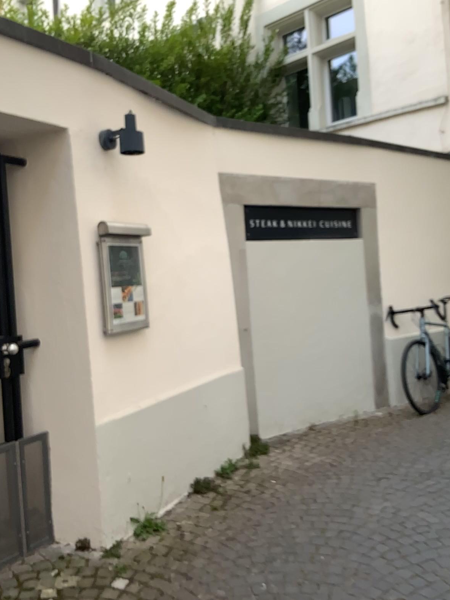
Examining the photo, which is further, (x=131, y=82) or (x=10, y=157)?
(x=131, y=82)

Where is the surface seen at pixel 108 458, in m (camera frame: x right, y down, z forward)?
(-0.59, 0.80, 3.14)

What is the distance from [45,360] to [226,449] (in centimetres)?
168

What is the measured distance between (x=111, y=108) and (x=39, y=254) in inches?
35.7

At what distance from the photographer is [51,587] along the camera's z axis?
276 cm

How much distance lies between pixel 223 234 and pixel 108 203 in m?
1.52

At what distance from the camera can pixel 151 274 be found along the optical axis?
3680mm

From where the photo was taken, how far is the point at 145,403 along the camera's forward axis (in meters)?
3.50

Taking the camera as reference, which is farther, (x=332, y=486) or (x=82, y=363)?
(x=332, y=486)

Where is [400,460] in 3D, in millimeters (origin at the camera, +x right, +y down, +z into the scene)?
(1191, 1090, 4227)

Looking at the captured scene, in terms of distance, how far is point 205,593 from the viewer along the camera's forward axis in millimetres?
2722

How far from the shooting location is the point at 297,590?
271 cm

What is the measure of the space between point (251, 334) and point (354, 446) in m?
1.15

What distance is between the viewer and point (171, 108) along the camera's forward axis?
13.4 ft

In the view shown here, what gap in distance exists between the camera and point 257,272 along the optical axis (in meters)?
4.99

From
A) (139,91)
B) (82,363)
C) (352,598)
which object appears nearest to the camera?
(352,598)

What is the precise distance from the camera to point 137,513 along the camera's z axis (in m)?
3.34

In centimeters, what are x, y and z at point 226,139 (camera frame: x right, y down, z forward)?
(1, -122, 467)

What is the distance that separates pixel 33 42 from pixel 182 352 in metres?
1.99

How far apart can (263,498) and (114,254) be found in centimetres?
170

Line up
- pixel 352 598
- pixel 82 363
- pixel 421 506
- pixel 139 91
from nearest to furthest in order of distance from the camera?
pixel 352 598 → pixel 82 363 → pixel 421 506 → pixel 139 91

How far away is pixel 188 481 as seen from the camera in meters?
3.94

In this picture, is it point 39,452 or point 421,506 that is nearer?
point 39,452
